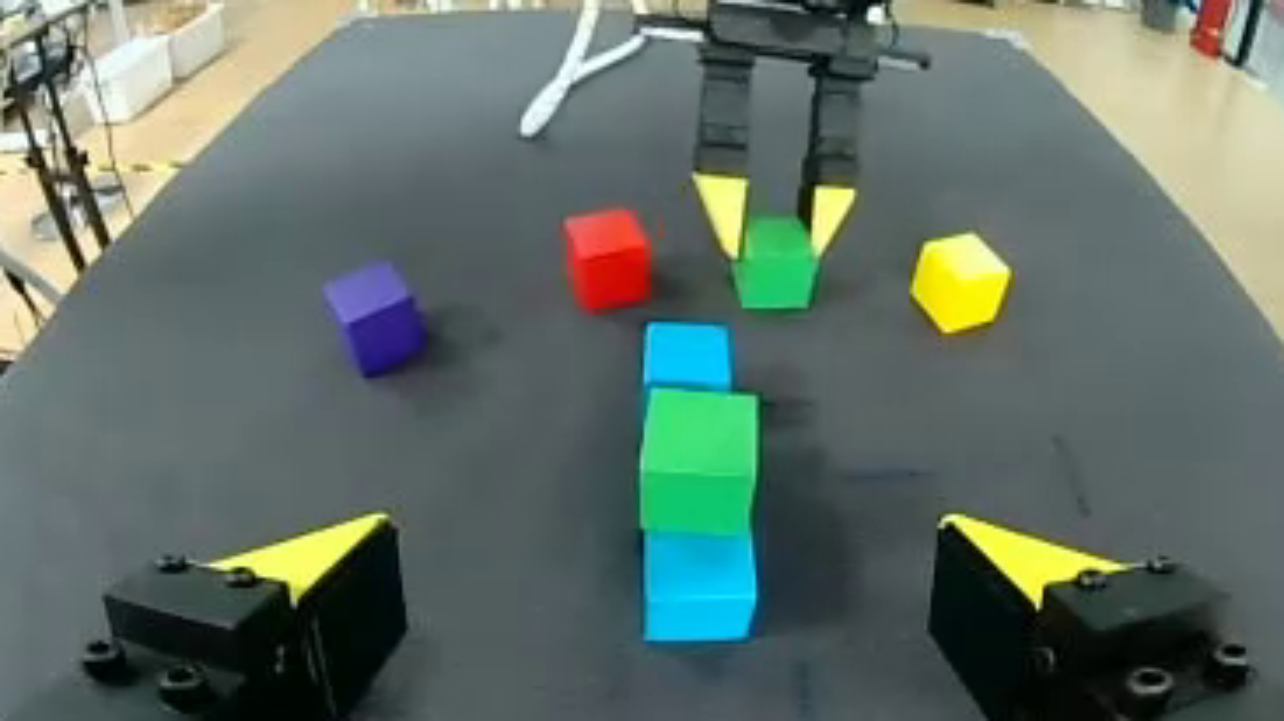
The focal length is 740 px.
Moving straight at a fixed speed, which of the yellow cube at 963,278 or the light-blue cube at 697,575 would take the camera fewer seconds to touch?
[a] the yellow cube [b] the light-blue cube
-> b
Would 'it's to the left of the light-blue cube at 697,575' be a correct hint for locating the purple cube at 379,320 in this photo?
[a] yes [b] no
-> a
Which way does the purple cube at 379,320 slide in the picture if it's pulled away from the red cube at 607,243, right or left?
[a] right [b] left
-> b
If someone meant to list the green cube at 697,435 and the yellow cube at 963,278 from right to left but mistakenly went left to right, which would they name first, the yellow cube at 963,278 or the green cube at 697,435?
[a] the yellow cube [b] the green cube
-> b
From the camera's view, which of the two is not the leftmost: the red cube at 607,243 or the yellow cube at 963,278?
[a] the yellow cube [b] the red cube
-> a
